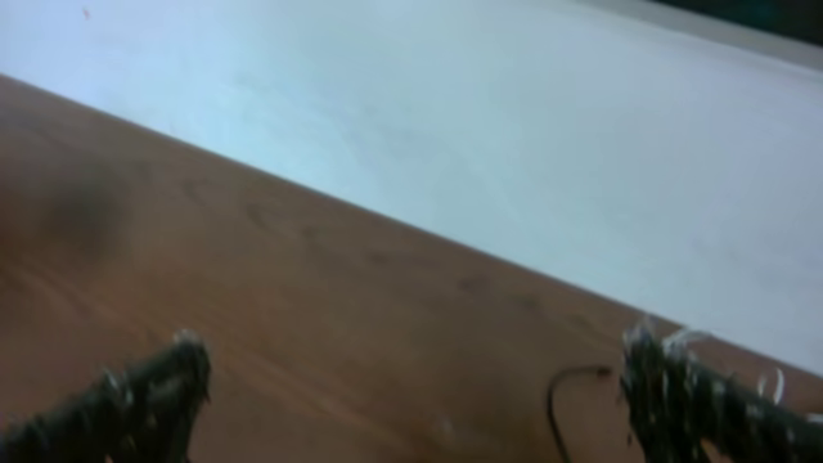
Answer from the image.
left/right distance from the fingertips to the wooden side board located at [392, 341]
left: 2.0 centimetres
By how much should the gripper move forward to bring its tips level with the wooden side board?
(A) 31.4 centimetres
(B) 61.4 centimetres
(A)
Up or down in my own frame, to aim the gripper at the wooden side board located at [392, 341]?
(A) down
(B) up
(A)
